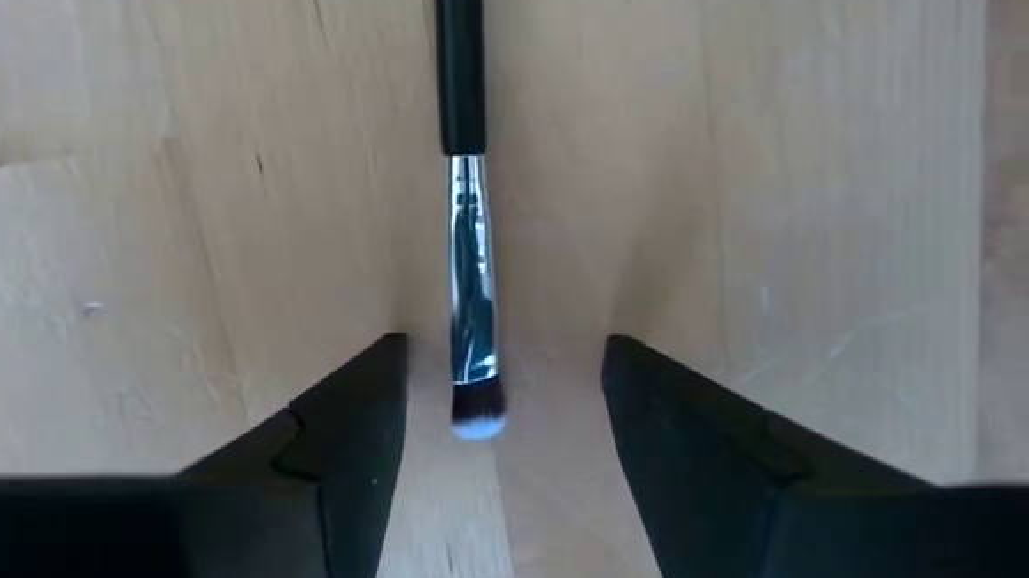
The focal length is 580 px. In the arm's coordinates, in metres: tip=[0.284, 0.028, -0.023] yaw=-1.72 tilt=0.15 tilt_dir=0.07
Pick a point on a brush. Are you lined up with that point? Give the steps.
Brush: pixel (466, 197)
Where the gripper would land: (514, 359)
Gap right in the picture ≈ -0.009 m
Gap up in the picture ≈ 0.032 m
Picture right, in the arm's axes = (cos(yaw), sin(yaw)) = (cos(-1.72), sin(-1.72)) = (-0.149, -0.989)
Picture up, in the arm's axes = (-sin(yaw), cos(yaw)) = (0.989, -0.149)
Move = gap right × picture right + gap up × picture up = -0.009 × (-0.149, -0.989) + 0.032 × (0.989, -0.149) = (0.033, 0.004) m
Goal = tip + move = (0.284, 0.028) + (0.033, 0.004) = (0.317, 0.032) m
Distance to move = √(0.033² + 0.004²) = 0.033 m
Lined up (within 0.02 m)? 0.033 ≥ 0.02, so no
